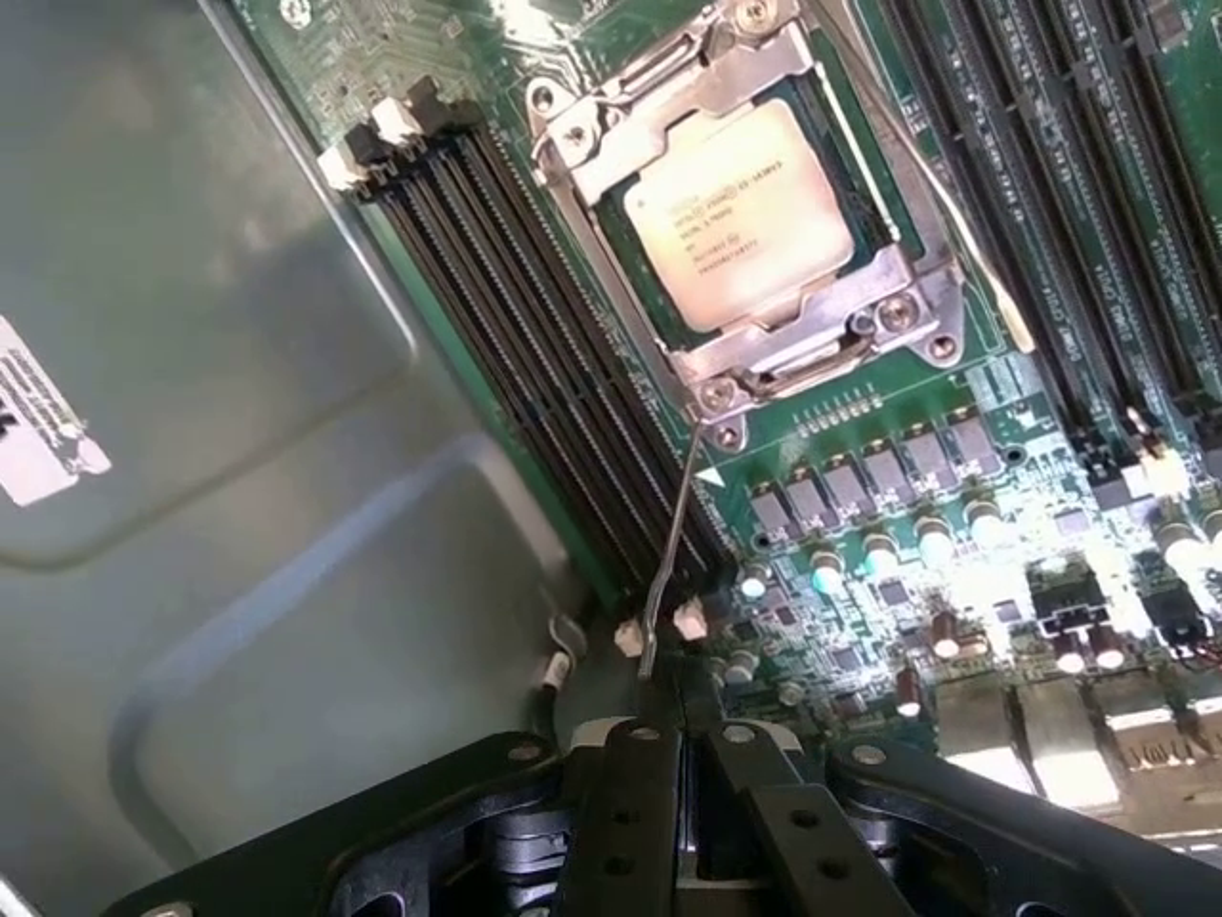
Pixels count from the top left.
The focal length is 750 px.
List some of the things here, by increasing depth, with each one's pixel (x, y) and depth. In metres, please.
- black RAM slot: [1140, 104]; 0.140 m
- black RAM slot: [1020, 148]; 0.148 m
- black RAM slot: [974, 182]; 0.153 m
- metal CPU socket bracket: [720, 63]; 0.155 m
- green motherboard: [930, 291]; 0.165 m
- black RAM slot: [457, 203]; 0.193 m

